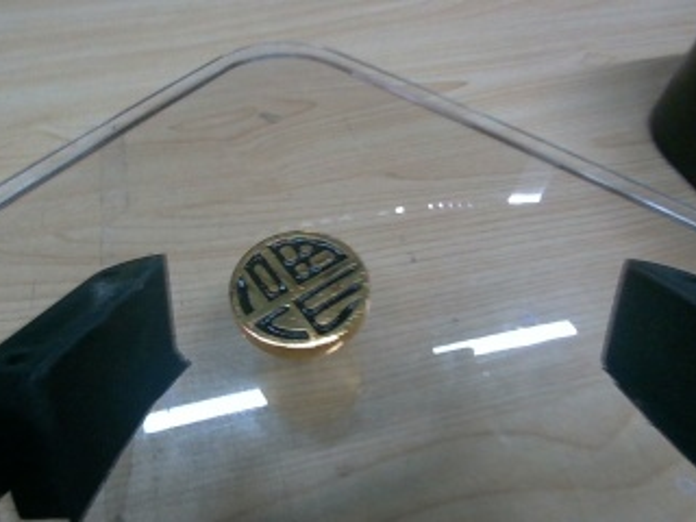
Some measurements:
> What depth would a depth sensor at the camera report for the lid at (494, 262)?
Approx. 6.2 in
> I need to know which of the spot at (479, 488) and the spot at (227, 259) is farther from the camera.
The spot at (227, 259)
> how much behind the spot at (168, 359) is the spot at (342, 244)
Approx. 1.3 in
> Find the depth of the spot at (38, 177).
Approx. 7.0 in
